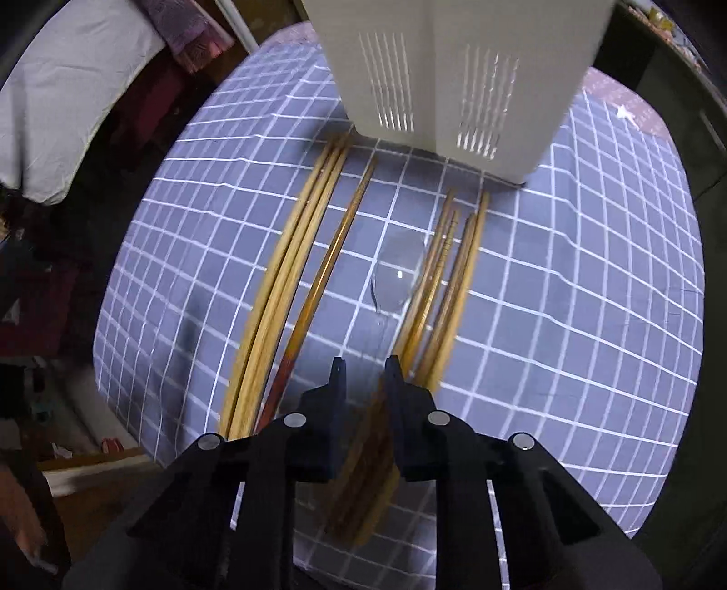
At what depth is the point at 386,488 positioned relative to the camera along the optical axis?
6.29 inches

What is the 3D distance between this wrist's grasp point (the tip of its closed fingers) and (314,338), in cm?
7.3

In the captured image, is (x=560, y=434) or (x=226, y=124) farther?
(x=226, y=124)

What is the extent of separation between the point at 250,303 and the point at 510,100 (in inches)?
8.65

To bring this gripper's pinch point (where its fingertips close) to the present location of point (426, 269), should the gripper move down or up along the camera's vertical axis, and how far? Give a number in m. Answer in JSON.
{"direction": "up", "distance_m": 0.057}

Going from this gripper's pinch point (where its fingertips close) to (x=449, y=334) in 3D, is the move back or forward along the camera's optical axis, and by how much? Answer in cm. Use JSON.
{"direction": "forward", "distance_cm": 4.4}

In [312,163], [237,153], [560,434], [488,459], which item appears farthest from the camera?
[237,153]

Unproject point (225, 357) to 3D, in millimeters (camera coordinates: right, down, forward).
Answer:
(-110, 47, 205)

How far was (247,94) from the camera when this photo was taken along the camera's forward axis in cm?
27.3

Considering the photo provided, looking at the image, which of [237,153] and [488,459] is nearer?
[488,459]

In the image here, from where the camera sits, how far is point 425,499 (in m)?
0.157

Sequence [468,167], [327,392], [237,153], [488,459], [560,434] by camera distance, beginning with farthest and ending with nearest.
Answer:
[237,153] → [468,167] → [560,434] → [327,392] → [488,459]

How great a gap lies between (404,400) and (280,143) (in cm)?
25.7

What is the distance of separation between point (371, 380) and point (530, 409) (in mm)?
115

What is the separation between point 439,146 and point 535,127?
0.070m

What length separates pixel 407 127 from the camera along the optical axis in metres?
0.157

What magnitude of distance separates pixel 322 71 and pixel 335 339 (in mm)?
314

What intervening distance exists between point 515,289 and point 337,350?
0.430 ft

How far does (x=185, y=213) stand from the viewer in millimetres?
246

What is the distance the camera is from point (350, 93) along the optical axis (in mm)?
143

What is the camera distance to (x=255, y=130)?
250mm

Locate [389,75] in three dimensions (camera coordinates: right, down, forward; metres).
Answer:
(0.015, -0.123, 0.116)

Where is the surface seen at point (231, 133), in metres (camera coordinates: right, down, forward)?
(-0.151, -0.194, 0.258)

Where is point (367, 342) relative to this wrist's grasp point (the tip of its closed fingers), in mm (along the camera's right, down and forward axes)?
(3, -8, 57)

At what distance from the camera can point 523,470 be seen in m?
0.053

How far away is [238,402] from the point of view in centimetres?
19.1
